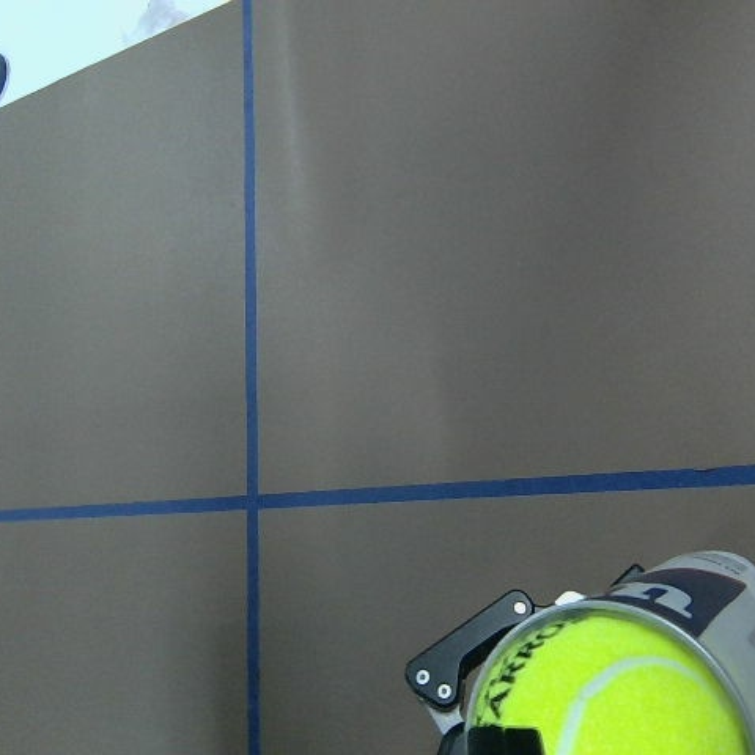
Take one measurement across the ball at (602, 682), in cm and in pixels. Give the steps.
Actual span ≈ 5.8 cm
Edges: (477, 682), (719, 682)
Span in pixels = 719 − 477 = 242 px
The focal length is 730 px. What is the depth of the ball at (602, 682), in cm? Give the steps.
Distance = focal length × actual span / span in pixels = 730 × 5.8 / 242 = 17.5 cm
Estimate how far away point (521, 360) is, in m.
0.434
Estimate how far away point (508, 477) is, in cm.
42.9
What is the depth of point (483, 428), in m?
0.440
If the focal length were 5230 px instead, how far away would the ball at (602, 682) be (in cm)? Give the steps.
Distance = focal length × actual span / span in pixels = 5230 × 5.8 / 242 = 125.3 cm
